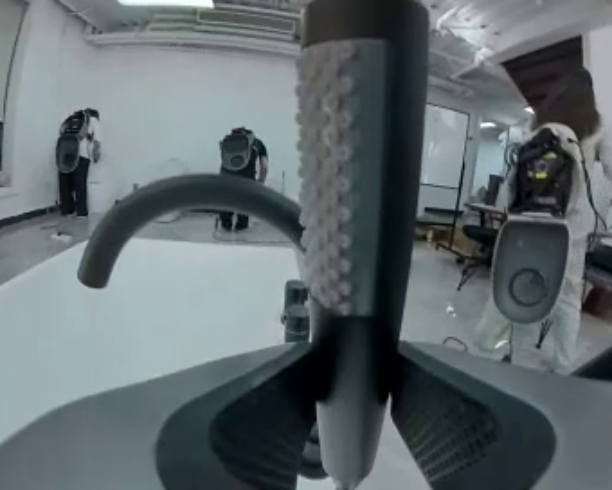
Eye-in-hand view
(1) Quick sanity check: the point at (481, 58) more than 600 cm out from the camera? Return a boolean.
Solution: False
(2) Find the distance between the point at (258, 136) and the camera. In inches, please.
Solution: 152.8
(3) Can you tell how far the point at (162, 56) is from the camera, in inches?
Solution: 131.1
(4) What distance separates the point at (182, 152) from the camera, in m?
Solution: 3.804
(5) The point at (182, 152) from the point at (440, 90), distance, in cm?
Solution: 427.0
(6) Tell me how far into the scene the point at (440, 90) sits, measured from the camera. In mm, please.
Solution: 3760
